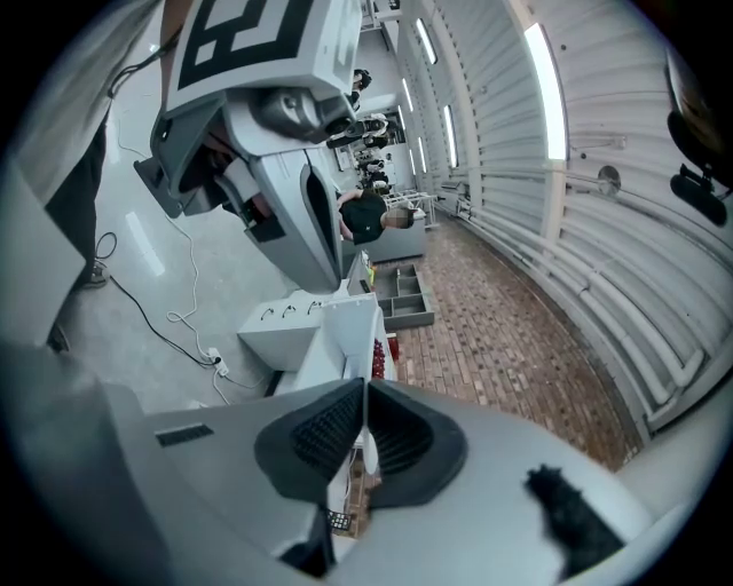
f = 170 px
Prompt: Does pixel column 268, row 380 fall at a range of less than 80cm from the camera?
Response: no

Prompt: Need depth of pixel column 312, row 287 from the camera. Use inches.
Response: 4.8in

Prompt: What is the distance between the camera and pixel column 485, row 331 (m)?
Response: 1.148m

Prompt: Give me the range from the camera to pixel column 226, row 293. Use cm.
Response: 93.8cm

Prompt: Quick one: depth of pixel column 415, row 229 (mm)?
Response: 2104mm

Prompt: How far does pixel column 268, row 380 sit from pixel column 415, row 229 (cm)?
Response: 223.3cm

